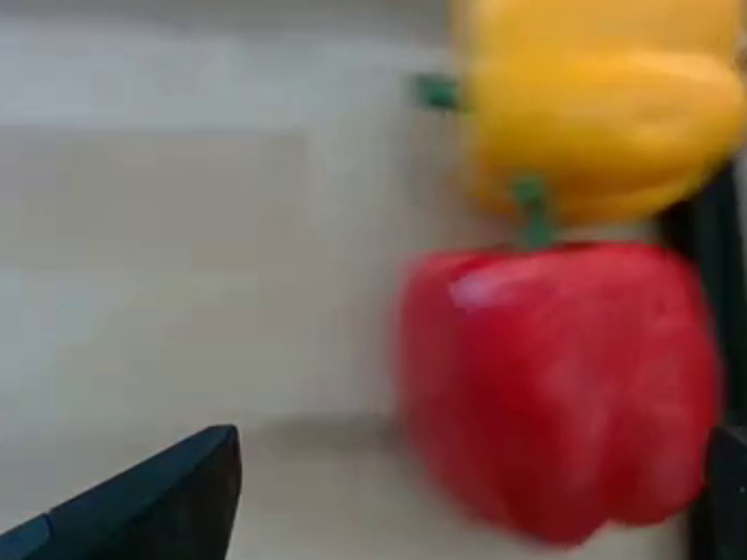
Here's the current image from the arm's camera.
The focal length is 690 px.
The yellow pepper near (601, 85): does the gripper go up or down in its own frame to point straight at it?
Shift up.
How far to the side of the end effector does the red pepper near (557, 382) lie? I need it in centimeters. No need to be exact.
My estimate is 2 cm to the right.
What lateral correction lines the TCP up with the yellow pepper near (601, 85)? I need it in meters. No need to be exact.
Roughly 0.03 m to the right.
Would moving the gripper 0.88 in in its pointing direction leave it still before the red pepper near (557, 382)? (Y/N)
Y
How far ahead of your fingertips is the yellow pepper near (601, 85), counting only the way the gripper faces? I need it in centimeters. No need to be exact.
Close to 8 cm.
